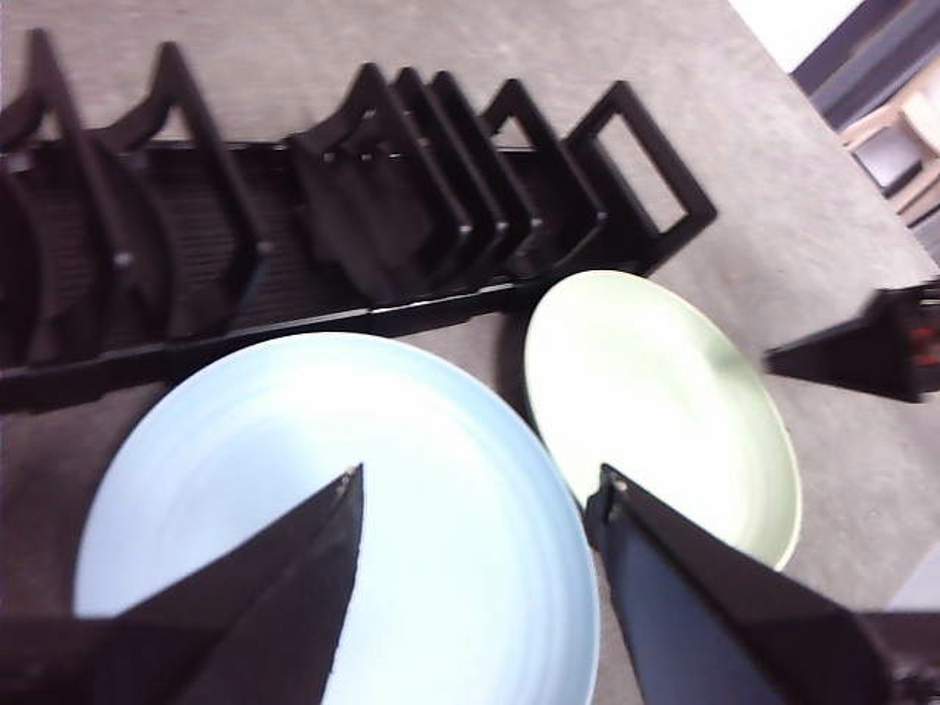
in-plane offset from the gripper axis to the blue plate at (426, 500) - 2.6 centimeters to the left, then 10.1 centimeters down
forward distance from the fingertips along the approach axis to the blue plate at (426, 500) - 16.0 centimeters
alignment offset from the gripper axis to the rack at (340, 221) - 7.3 centimeters to the left, then 1.5 centimeters up
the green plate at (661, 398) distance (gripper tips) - 32.6 centimeters
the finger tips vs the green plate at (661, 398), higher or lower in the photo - lower
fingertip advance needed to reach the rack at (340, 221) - 23.8 centimeters
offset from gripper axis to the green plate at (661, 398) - 11.5 centimeters to the right, then 10.6 centimeters down
